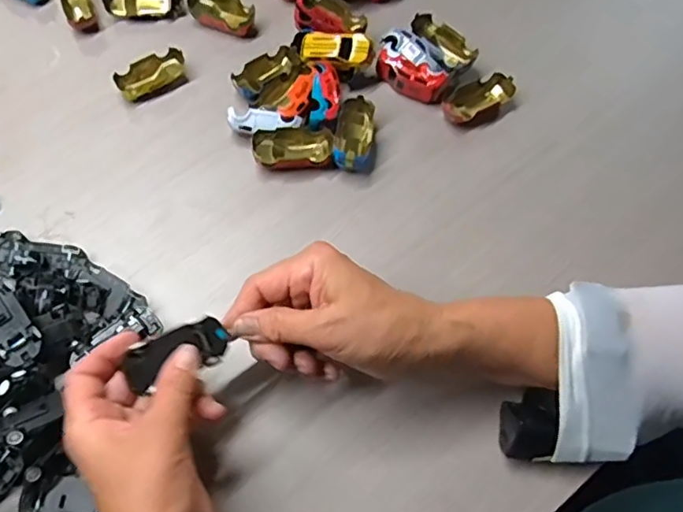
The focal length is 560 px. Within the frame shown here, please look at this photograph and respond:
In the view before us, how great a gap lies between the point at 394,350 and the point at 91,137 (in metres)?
0.328

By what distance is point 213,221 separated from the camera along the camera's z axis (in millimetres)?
442

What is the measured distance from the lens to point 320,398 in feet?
1.228

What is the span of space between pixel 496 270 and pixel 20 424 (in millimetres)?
348

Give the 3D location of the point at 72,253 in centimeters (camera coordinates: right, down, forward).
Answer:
(-20.3, -0.2, 40.2)

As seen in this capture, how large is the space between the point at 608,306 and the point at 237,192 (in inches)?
10.73

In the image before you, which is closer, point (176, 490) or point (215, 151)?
point (176, 490)

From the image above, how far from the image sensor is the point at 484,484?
360 millimetres

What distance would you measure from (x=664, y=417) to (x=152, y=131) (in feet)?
1.399

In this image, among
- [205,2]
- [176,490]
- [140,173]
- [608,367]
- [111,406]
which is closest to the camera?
[176,490]

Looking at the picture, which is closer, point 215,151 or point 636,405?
point 636,405

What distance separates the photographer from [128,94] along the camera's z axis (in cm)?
48.8

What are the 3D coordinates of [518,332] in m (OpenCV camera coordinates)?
(0.099, 0.045, 0.338)

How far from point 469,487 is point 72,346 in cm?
27.5

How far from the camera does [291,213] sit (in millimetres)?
455

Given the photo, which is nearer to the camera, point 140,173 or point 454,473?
point 454,473

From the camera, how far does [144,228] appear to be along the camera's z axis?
430 millimetres

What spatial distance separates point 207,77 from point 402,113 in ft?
0.573

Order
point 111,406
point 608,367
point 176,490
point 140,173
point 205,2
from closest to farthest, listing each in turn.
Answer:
point 176,490 < point 111,406 < point 608,367 < point 140,173 < point 205,2

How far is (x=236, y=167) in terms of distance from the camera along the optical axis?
465 mm

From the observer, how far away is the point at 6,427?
0.306m

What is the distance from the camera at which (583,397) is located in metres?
0.343

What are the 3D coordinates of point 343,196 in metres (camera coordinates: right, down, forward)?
(-0.001, -0.047, 0.467)
